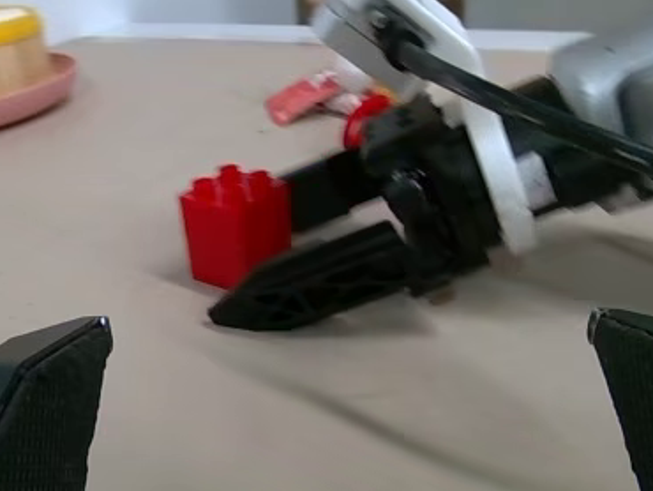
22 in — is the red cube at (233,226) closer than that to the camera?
yes
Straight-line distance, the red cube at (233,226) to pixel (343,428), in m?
approx. 0.087 m
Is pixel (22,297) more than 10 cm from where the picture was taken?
yes
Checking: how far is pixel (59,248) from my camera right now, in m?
approx. 0.318 m
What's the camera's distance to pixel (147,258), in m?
approx. 0.302 m
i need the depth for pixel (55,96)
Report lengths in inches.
approx. 20.8 in
